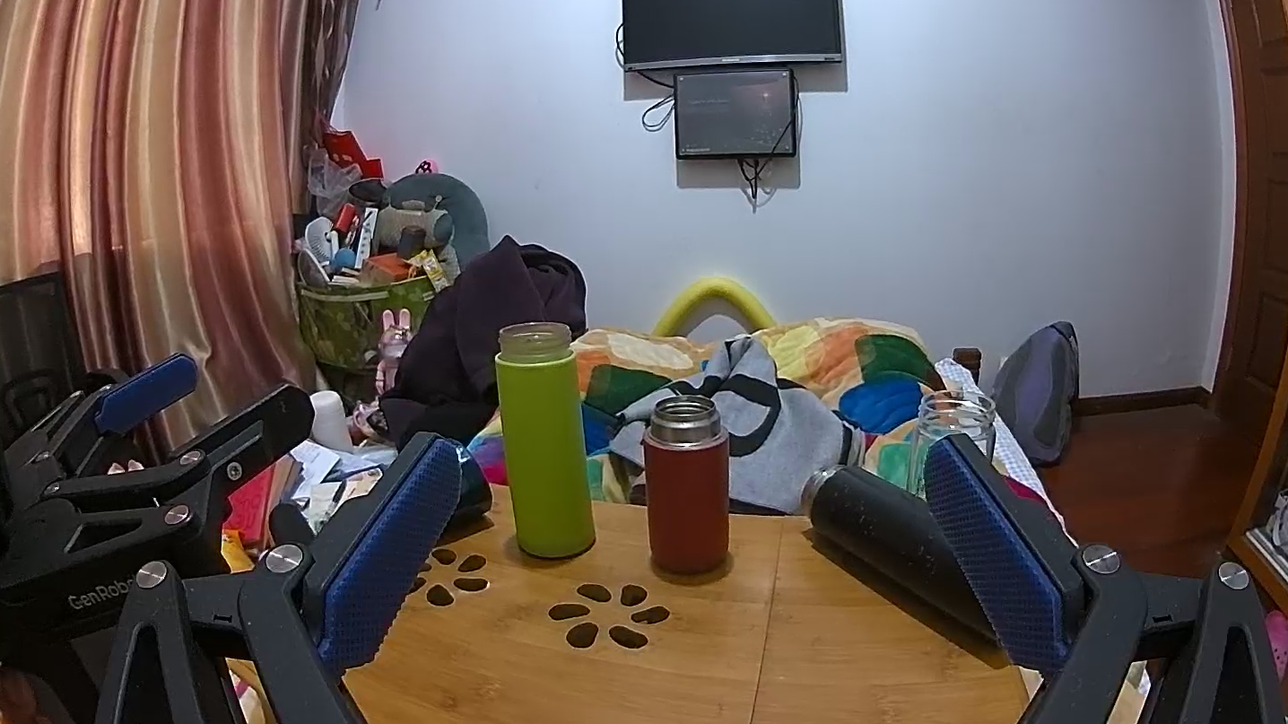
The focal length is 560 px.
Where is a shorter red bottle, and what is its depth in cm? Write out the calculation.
Position in the image: (687, 440)
Edge pixels: (646, 484), (727, 484)
Apparent span = 727 - 646 = 81 px
Real span ~ 5.8 cm
Distance = focal length * real span / apparent span = 560 * 5.8 / 81 = 40.1 cm
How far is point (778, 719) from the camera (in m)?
0.229
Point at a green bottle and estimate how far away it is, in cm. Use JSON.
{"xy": [537, 379], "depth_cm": 37.7}
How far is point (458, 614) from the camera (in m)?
0.312
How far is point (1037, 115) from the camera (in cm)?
161.1
